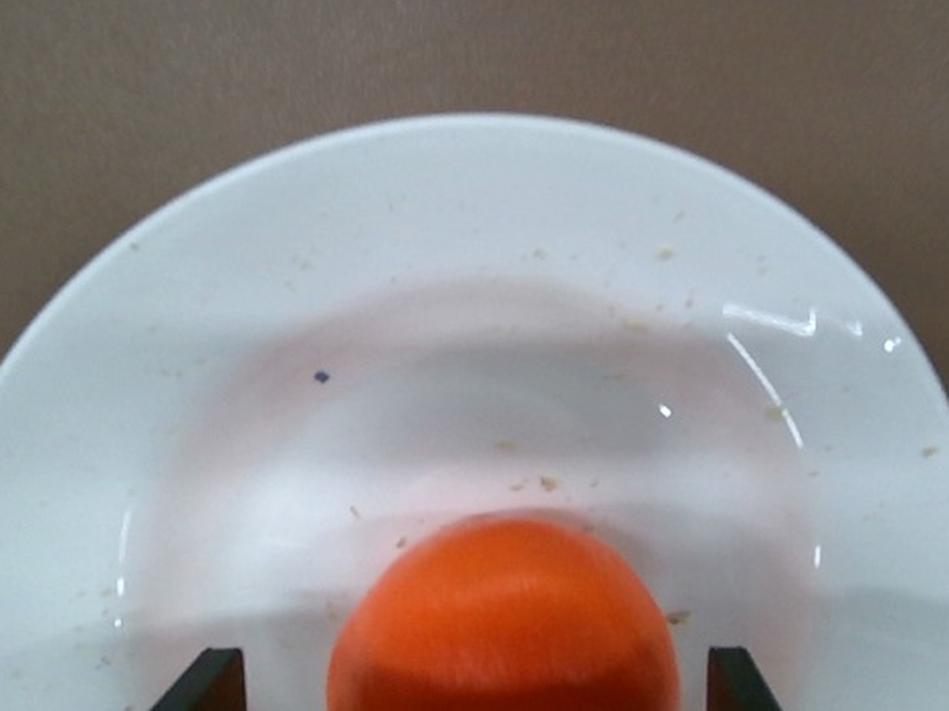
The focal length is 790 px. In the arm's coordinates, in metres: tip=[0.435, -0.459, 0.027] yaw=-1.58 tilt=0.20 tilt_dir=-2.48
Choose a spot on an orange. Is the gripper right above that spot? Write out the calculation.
Orange: at (507, 685)
Spot straight below the gripper: (478, 663)
Gap right in the picture ≈ 0.004 m
Gap up in the picture ≈ 0.012 m (as if seen from straight overhead; perspective puts the point's pixel below the landing spot)
Picture right, in the arm's axes = (cos(yaw), sin(yaw)) = (cos(-1.58), sin(-1.58)) = (-0.009, -1.000)
Picture up, in the arm's axes = (-sin(yaw), cos(yaw)) = (1.000, -0.009)
Move = gap right × picture right + gap up × picture up = 0.004 × (-0.009, -1.000) + 0.012 × (1.000, -0.009) = (0.012, -0.004) m
Target = tip + move = (0.435, -0.459) + (0.012, -0.004) = (0.447, -0.463) m
Distance to move = √(0.012² + (-0.004)²) = 0.013 m
Lined up (within 0.02 m)? 0.013 < 0.02, so yes
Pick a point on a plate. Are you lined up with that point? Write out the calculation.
Plate: at (443, 279)
Spot straight below the gripper: (478, 663)
Gap right in the picture ≈ -0.003 m
Gap up in the picture ≈ 0.078 m
Picture right, in the arm's axes = (cos(yaw), sin(yaw)) = (cos(-1.58), sin(-1.58)) = (-0.009, -1.000)
Picture up, in the arm's axes = (-sin(yaw), cos(yaw)) = (1.000, -0.009)
Move = gap right × picture right + gap up × picture up = -0.003 × (-0.009, -1.000) + 0.078 × (1.000, -0.009) = (0.078, 0.002) m
Target = tip + move = (0.435, -0.459) + (0.078, 0.002) = (0.513, -0.457) m
Distance to move = √(0.078² + 0.002²) = 0.078 m
Lined up (within 0.02 m)? 0.078 ≥ 0.02, so no
